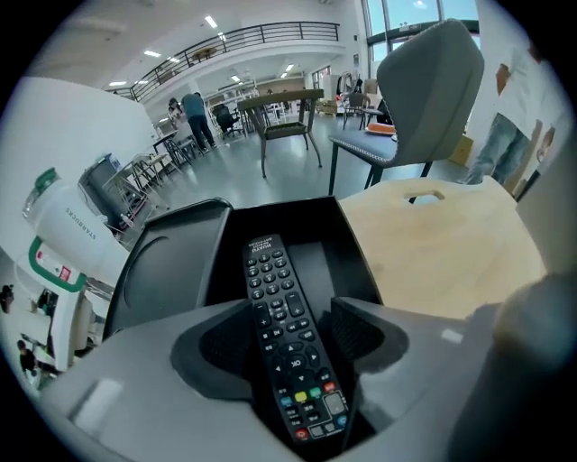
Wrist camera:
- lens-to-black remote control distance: 0.117 metres
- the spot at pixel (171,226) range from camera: 0.115 metres
